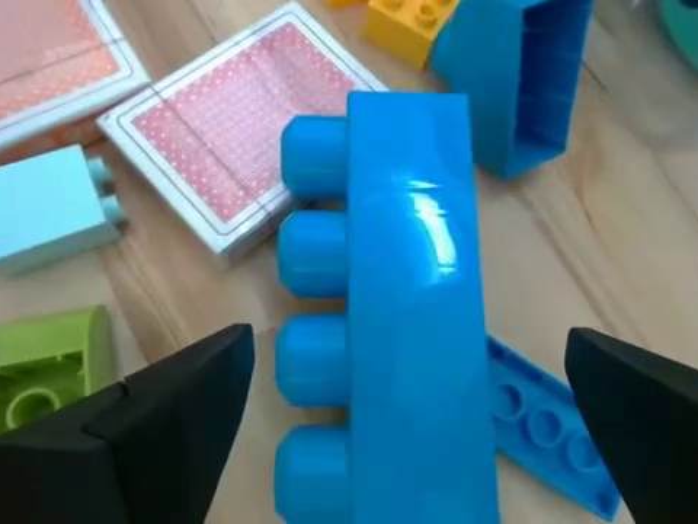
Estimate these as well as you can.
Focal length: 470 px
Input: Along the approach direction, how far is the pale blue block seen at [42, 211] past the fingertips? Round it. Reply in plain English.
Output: The along-axis distance from the fingertips to the pale blue block seen at [42, 211] works out to 6 cm.
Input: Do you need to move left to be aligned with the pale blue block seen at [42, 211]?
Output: yep
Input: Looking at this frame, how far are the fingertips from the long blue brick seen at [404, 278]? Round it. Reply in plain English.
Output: Measured at the fingertips, my distance to the long blue brick seen at [404, 278] is 3 cm.
